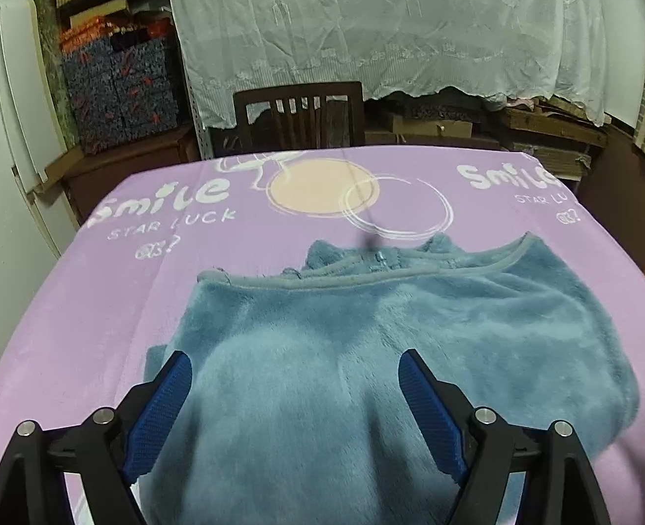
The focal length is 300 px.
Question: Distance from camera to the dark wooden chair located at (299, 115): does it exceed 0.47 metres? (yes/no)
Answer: Yes.

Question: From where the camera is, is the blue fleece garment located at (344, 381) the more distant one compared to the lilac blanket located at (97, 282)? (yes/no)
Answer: No.

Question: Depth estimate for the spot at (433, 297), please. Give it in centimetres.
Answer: The depth of the spot at (433, 297) is 20.7 centimetres.

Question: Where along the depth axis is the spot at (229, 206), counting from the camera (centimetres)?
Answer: The depth of the spot at (229, 206) is 38.3 centimetres.

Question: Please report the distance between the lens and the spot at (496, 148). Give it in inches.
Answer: Relative to the camera, the spot at (496, 148) sits at a depth of 42.5 inches.

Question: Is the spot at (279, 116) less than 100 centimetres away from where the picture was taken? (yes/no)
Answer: Yes.

